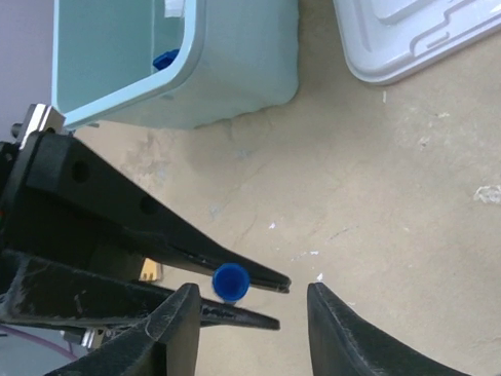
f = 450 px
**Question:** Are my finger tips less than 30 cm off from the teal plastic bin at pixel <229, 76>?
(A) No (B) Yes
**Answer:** B

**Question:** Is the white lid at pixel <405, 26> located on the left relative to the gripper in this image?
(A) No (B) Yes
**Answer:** A

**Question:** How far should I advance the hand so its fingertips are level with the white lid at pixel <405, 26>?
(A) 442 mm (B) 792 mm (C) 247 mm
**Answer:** C

